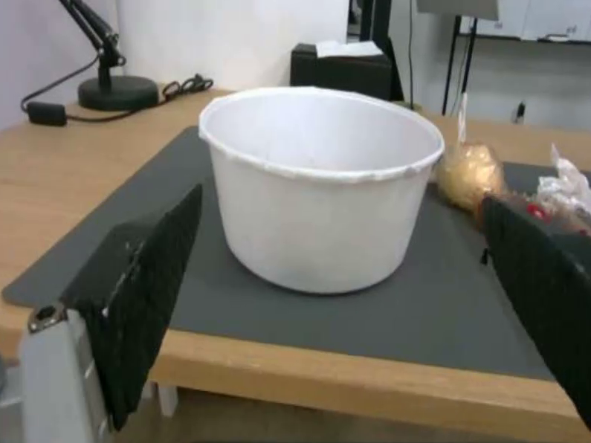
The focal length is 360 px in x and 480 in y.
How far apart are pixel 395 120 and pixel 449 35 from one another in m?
2.824

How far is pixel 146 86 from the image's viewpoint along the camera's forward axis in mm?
729

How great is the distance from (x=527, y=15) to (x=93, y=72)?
9.743 feet

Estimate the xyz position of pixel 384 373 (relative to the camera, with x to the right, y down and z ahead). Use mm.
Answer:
(67, 84, 269)

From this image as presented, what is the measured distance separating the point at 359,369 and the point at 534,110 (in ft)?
11.219

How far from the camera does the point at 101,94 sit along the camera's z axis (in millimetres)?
688

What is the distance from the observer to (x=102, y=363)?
0.257 feet

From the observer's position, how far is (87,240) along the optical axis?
1.213 feet

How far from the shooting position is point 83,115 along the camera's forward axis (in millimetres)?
663

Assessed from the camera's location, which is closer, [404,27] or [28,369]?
[28,369]

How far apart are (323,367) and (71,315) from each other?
0.218 meters

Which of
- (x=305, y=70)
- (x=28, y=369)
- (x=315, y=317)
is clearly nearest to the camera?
(x=28, y=369)

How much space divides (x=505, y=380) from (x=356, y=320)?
116 millimetres

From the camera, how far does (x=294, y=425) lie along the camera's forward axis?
120.5 centimetres

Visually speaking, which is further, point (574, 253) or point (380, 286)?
point (380, 286)

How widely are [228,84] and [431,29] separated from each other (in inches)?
96.72

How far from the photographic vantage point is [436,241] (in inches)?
15.84

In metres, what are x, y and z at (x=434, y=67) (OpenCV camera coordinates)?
(1.144, -0.949, 2.893)

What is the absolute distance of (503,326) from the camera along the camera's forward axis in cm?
30.2

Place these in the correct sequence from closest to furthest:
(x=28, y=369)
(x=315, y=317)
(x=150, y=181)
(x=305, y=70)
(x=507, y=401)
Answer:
(x=28, y=369)
(x=507, y=401)
(x=315, y=317)
(x=150, y=181)
(x=305, y=70)

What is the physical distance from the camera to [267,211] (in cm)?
29.0

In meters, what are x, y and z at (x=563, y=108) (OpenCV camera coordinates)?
(2.264, -0.712, 2.913)

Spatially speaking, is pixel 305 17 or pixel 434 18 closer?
pixel 305 17
